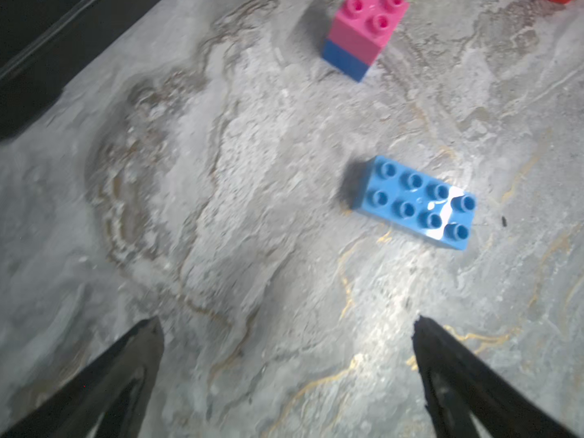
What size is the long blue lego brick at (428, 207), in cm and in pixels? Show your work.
Actual size ~ 6.5 cm
Edge pixels: (362, 180), (471, 225)
Size in the image = sqrt((471 - 362)**2 + (225 - 180)**2) = 118 px
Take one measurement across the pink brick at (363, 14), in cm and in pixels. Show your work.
Actual size ~ 3.0 cm
Edge pixels: (344, 2), (392, 34)
Size in the image = sqrt((392 - 344)**2 + (34 - 2)**2) = 58 px
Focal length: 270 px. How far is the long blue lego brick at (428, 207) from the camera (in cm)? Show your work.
Depth = focal length * actual size / size in the image = 270 * 6.5 / 118 = 14.9 cm
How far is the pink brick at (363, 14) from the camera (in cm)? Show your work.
Depth = focal length * actual size / size in the image = 270 * 3.0 / 58 = 14.0 cm
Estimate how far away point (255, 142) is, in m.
0.171
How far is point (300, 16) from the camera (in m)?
0.185
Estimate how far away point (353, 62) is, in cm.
16.8
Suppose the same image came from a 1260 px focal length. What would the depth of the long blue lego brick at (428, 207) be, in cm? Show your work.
Depth = focal length * actual size / size in the image = 1260 * 6.5 / 118 = 69.4 cm
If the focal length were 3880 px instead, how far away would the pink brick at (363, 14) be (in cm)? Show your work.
Depth = focal length * actual size / size in the image = 3880 * 3.0 / 58 = 200.7 cm
